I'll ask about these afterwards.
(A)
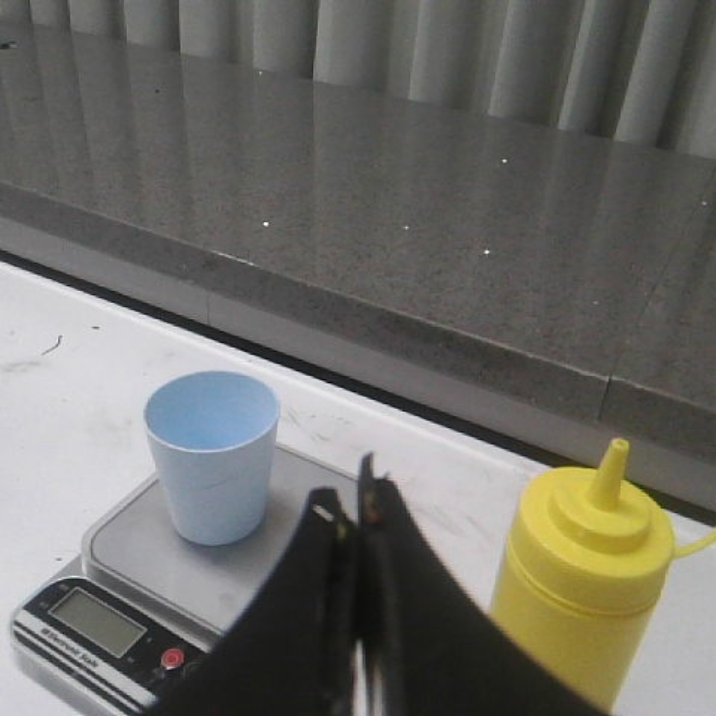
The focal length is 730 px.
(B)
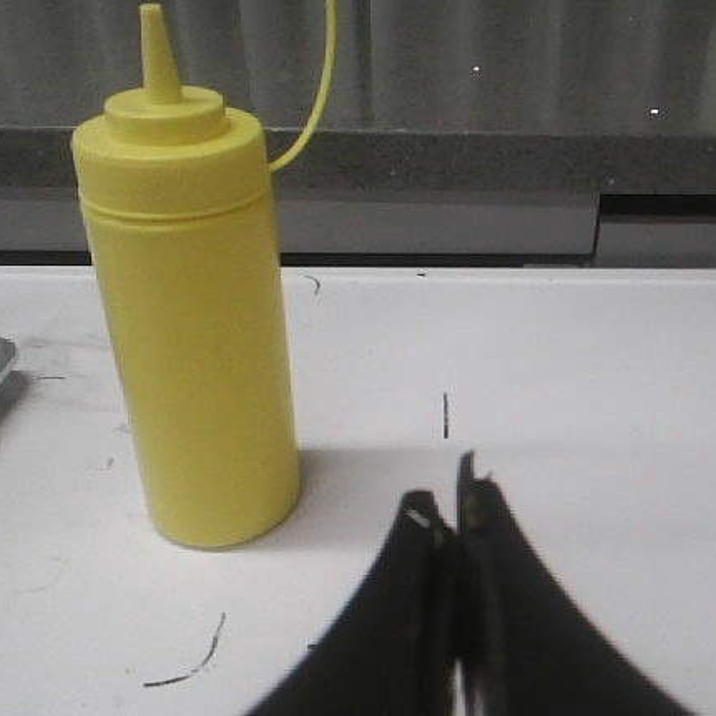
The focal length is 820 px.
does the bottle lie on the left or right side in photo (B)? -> Left.
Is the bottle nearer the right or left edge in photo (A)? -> Right.
